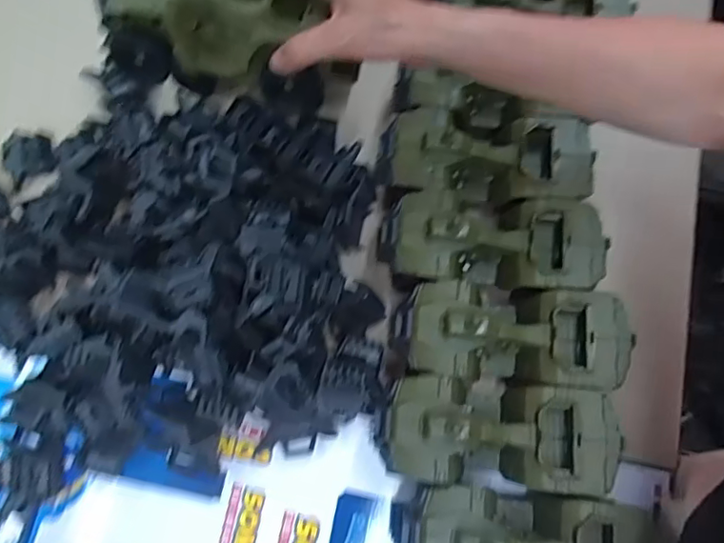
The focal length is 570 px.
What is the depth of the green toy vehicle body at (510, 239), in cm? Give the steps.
Opposite edges: (382, 233), (607, 250)
Actual span ≈ 19.7 cm
Span in the image = √((607 − 382)² + (250 − 233)²) = 226 px
Depth = focal length × actual span / span in the image = 570 × 19.7 / 226 = 49.7 cm
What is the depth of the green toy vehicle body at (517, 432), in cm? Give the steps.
Opposite edges: (376, 424), (622, 447)
Actual span ≈ 20.2 cm
Span in the image = √((622 − 376)² + (447 − 424)²) = 247 px
Depth = focal length × actual span / span in the image = 570 × 20.2 / 247 = 46.6 cm
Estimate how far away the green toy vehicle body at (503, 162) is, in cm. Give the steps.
Opposite edges: (381, 149), (593, 166)
Actual span ≈ 19.3 cm
Span in the image = √((593 − 381)² + (166 − 149)²) = 213 px
Depth = focal length × actual span / span in the image = 570 × 19.3 / 213 = 51.6 cm
